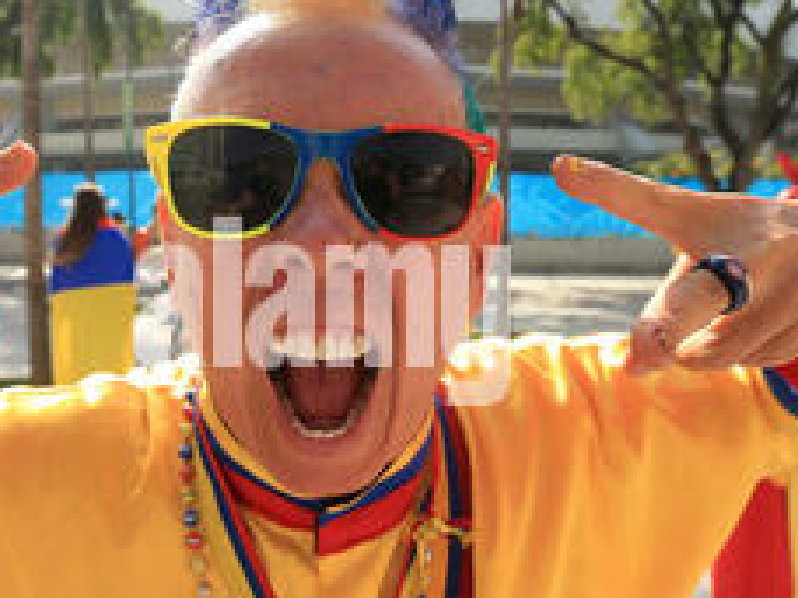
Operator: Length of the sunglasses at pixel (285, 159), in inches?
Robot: 6.1 in.
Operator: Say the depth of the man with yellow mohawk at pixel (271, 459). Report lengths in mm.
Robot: 467 mm.
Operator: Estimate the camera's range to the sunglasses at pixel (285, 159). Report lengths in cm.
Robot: 44.7 cm.
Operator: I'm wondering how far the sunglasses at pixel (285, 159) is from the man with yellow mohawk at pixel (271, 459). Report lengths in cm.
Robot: 13.8 cm.
